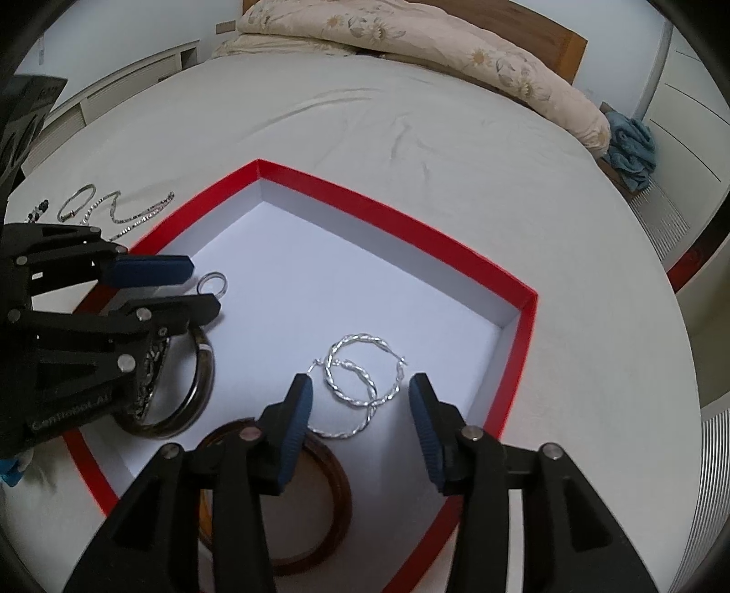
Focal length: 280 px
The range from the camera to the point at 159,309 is 4.0 in.
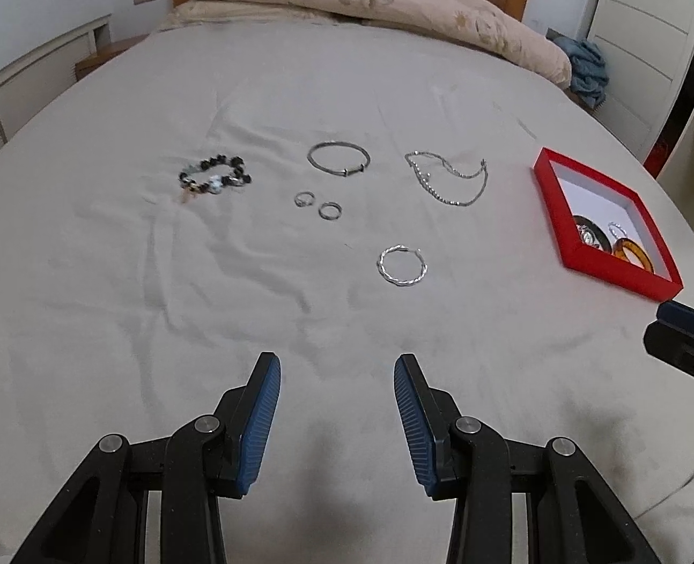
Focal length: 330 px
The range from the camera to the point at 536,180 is 15.5 in.
